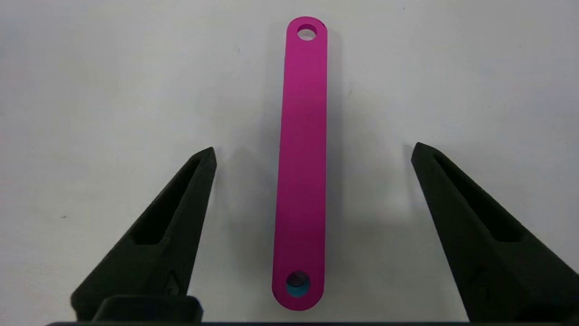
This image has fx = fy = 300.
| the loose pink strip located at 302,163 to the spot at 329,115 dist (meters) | 0.035 |
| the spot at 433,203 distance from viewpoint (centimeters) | 11.3 |
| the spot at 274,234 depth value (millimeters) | 128 |
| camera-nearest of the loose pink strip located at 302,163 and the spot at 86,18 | loose pink strip located at 302,163 |
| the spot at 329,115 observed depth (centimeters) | 14.4 |
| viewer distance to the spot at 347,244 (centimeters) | 12.8 |
